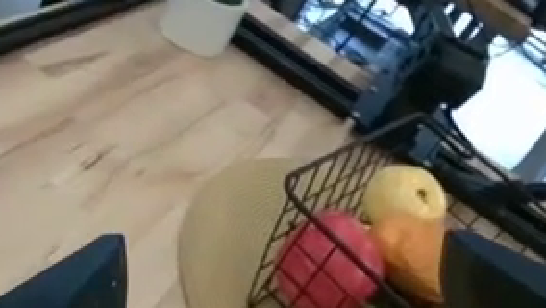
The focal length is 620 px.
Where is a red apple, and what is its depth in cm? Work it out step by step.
Pixel: (325, 280)
Endpoints: (287, 299), (371, 237)
Size in pixels = sqrt((371 - 287)^2 + (299 - 237)^2) = 104 px
Actual size: about 7.7 cm
Distance = focal length * actual size / size in pixels = 620 * 7.7 / 104 = 45.9 cm
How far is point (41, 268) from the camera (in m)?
0.445
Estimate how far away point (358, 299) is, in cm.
43.8
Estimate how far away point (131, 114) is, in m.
0.631
